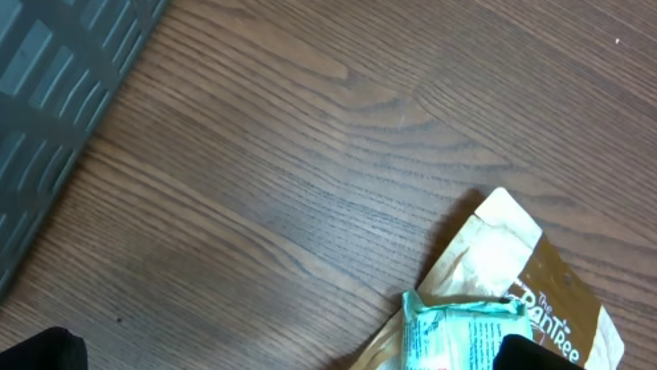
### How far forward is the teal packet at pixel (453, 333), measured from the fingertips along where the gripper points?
120 mm from the fingertips.

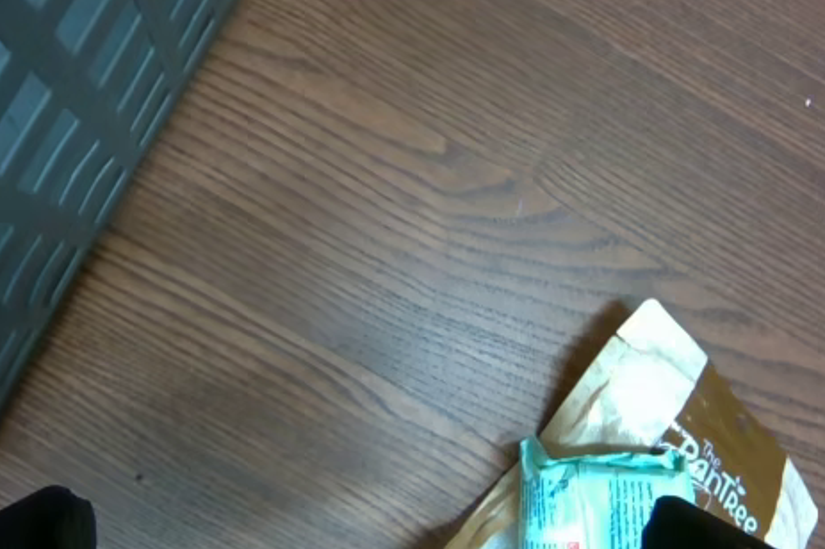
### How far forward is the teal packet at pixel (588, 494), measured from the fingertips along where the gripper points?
120 mm from the fingertips.

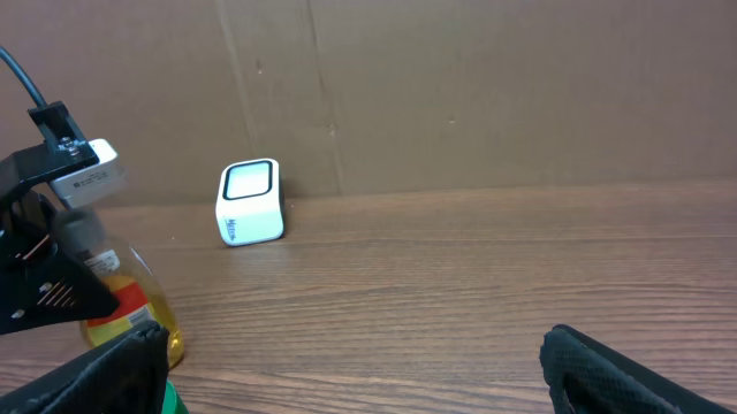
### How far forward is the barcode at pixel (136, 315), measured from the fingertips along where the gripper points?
159 mm from the fingertips.

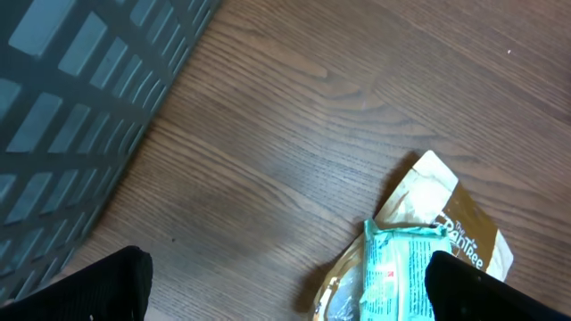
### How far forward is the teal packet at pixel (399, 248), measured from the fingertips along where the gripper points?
121 mm from the fingertips.

